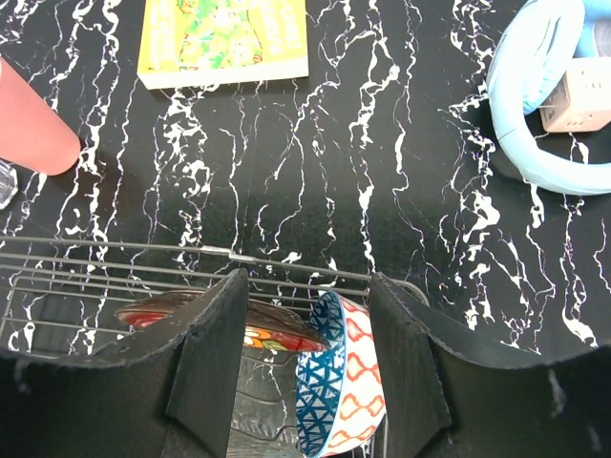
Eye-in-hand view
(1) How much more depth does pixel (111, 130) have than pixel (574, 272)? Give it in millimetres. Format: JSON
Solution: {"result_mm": 73}
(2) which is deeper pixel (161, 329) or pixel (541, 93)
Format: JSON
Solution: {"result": "pixel (541, 93)"}
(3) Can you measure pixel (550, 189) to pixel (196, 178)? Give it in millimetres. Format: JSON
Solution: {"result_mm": 376}
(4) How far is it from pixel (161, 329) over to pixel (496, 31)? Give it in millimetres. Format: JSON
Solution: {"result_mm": 520}
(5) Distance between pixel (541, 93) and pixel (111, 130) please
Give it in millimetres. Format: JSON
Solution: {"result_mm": 464}
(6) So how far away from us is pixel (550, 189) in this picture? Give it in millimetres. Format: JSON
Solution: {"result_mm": 381}
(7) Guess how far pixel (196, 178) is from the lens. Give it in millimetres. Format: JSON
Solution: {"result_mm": 417}
